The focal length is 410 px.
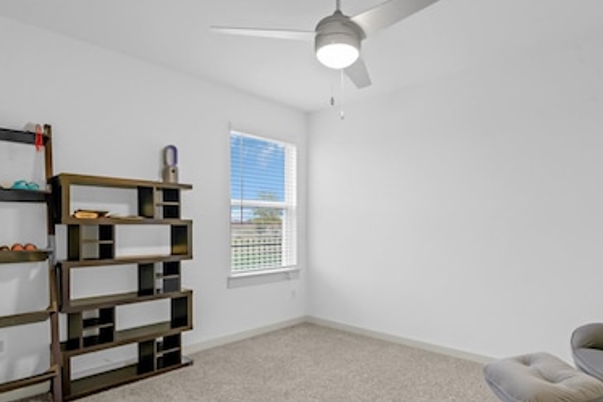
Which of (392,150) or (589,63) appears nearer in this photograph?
(589,63)

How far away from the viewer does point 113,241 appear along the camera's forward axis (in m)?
3.19

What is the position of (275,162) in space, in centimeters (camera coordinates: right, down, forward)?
(-29, -43, 490)

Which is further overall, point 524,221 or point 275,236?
point 275,236

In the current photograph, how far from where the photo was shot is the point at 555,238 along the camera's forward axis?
317 centimetres

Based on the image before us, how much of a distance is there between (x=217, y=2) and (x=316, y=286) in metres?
3.32

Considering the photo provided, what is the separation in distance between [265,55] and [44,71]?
1651mm

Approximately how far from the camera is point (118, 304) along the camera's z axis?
308 cm

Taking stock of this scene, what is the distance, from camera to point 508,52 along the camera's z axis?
341 cm

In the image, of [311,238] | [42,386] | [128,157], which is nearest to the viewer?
[42,386]

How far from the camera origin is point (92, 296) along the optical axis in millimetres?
3275

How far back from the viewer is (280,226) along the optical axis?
4944mm

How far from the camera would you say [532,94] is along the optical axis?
337 cm

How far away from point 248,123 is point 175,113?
0.85 meters

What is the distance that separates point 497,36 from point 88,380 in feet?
13.3

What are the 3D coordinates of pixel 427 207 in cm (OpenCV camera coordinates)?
(126, 8, 399)

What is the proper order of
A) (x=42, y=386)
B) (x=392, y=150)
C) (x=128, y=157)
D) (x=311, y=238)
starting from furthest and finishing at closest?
(x=311, y=238)
(x=392, y=150)
(x=128, y=157)
(x=42, y=386)

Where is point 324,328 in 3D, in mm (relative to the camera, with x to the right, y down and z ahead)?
(276, 1537, 4727)

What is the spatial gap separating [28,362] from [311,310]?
2.97m

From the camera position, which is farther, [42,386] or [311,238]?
[311,238]

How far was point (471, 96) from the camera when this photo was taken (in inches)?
147

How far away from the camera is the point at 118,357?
3387mm

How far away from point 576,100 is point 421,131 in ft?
4.39
